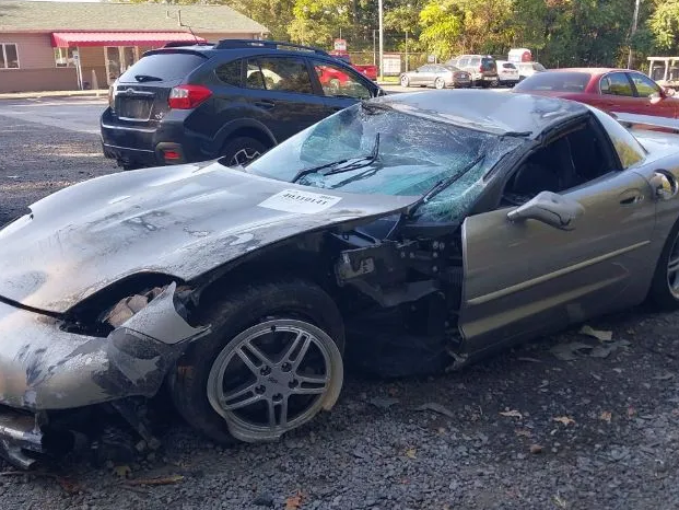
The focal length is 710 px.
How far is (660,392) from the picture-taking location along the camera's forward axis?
352 cm

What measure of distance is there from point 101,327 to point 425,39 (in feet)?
148

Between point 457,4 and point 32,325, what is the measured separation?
4414cm

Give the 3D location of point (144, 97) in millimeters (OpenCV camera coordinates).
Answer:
(-2147, -1732, 7833)

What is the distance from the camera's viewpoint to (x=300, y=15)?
49171 millimetres

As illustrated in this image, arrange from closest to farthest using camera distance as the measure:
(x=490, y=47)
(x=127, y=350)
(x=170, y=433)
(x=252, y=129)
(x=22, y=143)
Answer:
(x=127, y=350), (x=170, y=433), (x=252, y=129), (x=22, y=143), (x=490, y=47)

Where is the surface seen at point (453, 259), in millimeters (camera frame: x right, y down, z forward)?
(526, 22, 3295)

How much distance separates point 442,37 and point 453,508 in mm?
44126

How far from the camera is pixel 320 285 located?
3243 mm

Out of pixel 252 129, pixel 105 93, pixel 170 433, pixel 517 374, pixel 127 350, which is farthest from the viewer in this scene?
pixel 105 93

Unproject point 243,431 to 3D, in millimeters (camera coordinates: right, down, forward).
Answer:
(-389, 714, 2896)

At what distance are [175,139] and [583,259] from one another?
16.5 feet

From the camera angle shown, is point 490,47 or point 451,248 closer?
point 451,248

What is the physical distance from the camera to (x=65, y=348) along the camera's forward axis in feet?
8.57

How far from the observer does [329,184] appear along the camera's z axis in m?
3.67

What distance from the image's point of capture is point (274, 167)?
403 cm

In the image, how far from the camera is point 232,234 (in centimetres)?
291

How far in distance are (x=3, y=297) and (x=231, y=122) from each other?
512 centimetres

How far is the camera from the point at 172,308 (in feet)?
8.65

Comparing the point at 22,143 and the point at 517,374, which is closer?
the point at 517,374

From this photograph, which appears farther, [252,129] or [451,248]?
[252,129]

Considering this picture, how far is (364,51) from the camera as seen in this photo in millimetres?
48254

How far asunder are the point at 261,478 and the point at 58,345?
0.92 metres
